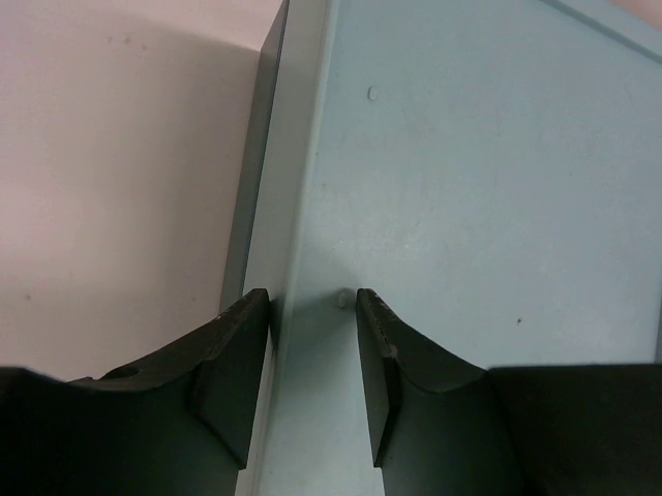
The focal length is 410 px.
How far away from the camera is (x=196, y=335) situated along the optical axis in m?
0.097

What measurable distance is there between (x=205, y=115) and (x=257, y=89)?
41 mm

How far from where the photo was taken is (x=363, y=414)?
0.157 metres

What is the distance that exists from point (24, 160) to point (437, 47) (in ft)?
0.820

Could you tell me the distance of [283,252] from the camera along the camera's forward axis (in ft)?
0.488

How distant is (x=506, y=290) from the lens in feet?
0.600

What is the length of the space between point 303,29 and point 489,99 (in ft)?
0.283

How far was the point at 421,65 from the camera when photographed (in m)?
0.163

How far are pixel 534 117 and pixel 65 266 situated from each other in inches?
11.15

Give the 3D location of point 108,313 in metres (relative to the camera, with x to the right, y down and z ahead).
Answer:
(-0.149, 0.040, 0.266)

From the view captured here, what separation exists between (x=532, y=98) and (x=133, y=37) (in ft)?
0.829

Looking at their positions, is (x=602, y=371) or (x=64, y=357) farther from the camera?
(x=64, y=357)

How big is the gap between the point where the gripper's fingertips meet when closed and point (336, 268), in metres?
0.013

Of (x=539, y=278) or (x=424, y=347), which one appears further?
(x=539, y=278)

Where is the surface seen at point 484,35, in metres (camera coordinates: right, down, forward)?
(0.065, -0.095, 0.174)

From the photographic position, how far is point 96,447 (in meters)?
0.044

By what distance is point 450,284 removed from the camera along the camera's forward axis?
0.561 feet

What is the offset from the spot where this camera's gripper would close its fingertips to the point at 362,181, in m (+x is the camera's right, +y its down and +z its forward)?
(0.017, -0.044, 0.004)

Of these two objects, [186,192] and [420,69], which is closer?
[420,69]

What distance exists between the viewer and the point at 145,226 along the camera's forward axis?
0.896 ft

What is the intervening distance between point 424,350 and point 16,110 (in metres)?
0.289

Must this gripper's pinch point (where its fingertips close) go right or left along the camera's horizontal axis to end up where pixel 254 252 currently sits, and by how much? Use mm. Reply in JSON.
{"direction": "left", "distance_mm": 34}

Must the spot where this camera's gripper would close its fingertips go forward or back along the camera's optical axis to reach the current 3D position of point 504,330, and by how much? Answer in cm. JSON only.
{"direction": "forward", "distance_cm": 3.4}

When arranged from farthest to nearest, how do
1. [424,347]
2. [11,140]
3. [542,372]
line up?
[11,140] → [424,347] → [542,372]

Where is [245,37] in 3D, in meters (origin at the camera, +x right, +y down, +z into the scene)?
(-0.065, -0.160, 0.297)

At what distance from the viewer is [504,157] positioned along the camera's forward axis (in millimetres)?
181

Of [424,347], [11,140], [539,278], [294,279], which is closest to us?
[424,347]
